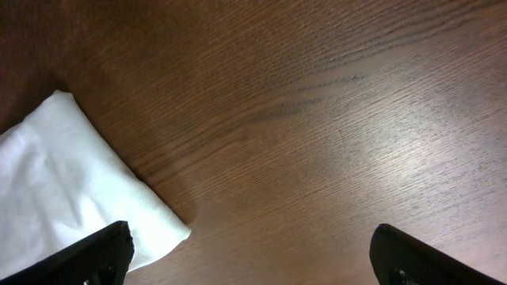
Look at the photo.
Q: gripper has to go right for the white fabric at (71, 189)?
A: no
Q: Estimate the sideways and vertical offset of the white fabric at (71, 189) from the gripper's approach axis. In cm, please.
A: left by 16 cm, down by 6 cm
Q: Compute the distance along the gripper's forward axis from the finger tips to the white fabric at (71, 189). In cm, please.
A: 11 cm
